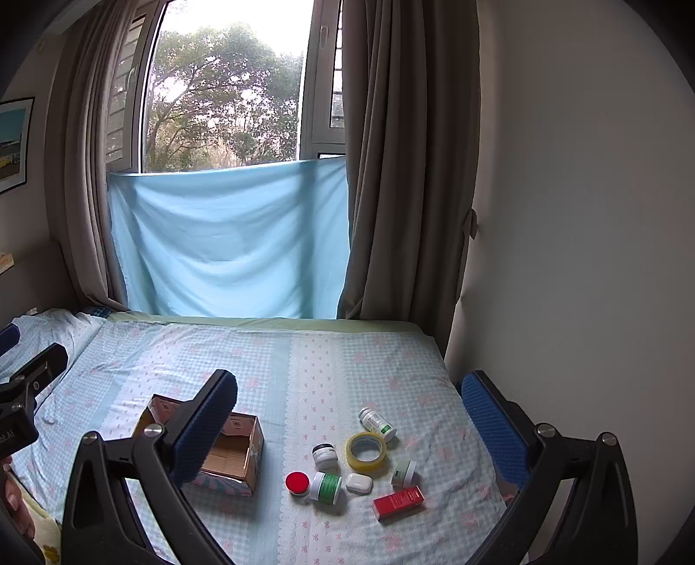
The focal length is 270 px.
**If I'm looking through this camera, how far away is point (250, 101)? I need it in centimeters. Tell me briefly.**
Point (250, 101) lies at roughly 87.2 centimeters from the camera.

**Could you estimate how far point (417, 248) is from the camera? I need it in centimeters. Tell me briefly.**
The z-distance from the camera to point (417, 248) is 99.3 centimeters.

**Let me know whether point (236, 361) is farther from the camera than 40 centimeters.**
Yes.

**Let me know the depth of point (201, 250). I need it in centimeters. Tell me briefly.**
Looking through the camera, point (201, 250) is about 111.3 centimeters away.

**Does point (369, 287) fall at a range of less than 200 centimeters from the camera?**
Yes.

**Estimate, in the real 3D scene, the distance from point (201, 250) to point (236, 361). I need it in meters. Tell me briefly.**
In the real scene, point (201, 250) and point (236, 361) are separated by 0.607 meters, point to point.

